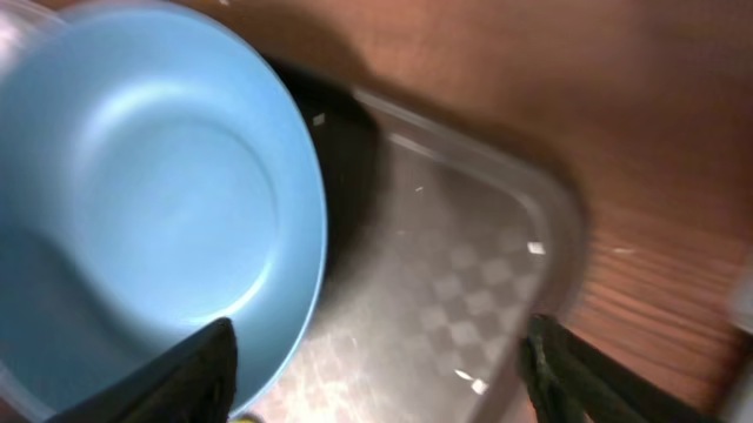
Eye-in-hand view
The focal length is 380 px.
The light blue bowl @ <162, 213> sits 18 centimeters from the gripper's fingertips.
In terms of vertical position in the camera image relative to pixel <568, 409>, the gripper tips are further up.
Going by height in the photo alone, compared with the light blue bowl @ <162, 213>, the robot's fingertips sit lower.
